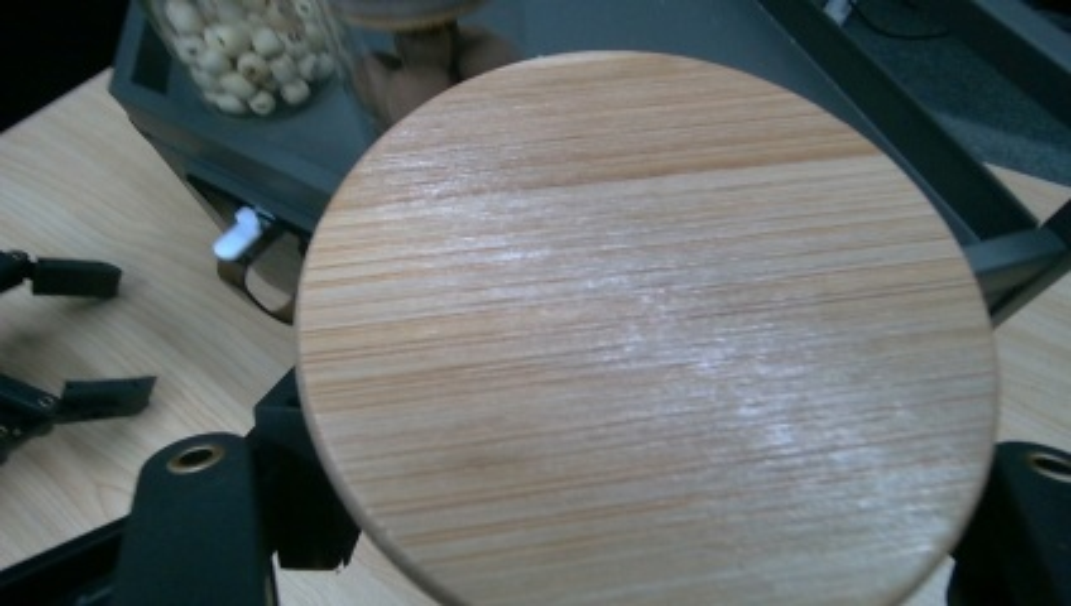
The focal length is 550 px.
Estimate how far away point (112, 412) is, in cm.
27.3
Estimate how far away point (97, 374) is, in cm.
30.8
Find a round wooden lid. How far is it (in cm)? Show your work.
Location: (650, 332)
Endpoints: (299, 329), (991, 329)
Span in pixels = 991 − 299 = 692 px
Physical span ≈ 8.4 cm
Distance from the camera = focal length × physical span / span in pixels = 550 × 8.4 / 692 = 6.7 cm
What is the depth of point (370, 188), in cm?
7.4
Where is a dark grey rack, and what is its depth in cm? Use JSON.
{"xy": [190, 140], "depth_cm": 21.9}
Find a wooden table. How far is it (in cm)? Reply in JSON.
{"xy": [137, 253], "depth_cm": 35.7}
